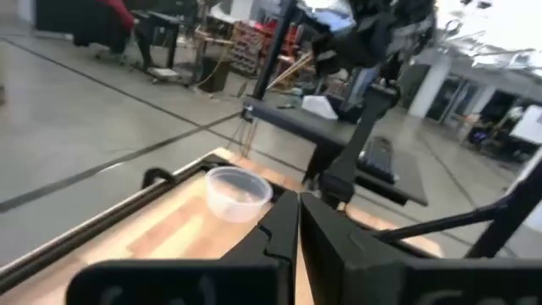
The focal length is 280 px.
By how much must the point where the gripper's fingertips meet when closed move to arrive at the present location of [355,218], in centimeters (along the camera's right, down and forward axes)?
(23.4, 16.8, 70.6)

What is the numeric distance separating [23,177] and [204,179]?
5.661 feet

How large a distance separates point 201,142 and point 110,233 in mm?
2545

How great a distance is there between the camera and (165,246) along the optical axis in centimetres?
51.4

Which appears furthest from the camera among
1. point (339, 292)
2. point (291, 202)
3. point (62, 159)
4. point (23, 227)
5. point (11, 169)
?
point (62, 159)

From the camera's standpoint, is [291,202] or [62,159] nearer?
[291,202]

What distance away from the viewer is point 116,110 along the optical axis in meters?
3.01

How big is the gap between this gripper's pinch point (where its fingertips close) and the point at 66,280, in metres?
0.46

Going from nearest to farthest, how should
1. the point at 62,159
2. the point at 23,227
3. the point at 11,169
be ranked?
the point at 23,227 → the point at 11,169 → the point at 62,159

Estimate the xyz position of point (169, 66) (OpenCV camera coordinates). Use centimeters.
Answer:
(-159.2, -136.7, 419.7)

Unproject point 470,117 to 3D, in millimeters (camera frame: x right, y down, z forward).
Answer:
(3157, -611, 4349)

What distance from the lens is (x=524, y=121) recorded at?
4.01m

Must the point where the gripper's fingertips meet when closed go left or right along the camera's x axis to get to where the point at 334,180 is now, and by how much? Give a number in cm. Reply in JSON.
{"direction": "right", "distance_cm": 12.7}

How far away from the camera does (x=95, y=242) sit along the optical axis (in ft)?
1.55

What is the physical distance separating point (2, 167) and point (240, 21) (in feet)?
10.97

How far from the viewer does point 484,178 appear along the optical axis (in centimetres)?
414.0

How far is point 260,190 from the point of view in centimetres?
73.9

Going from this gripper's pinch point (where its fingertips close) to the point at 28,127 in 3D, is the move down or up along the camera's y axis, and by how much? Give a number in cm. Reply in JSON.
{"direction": "up", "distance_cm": 24.9}

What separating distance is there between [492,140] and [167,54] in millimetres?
5237

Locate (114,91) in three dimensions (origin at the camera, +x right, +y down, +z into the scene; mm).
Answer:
(-2040, -828, 3499)

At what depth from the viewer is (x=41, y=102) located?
2650 millimetres

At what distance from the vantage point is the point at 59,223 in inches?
60.55

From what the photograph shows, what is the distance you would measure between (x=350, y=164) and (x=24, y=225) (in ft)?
5.72

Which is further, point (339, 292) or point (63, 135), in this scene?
point (63, 135)

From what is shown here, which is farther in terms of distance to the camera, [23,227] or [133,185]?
[133,185]

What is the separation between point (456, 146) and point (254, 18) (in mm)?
3934

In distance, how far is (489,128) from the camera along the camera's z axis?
4.29m
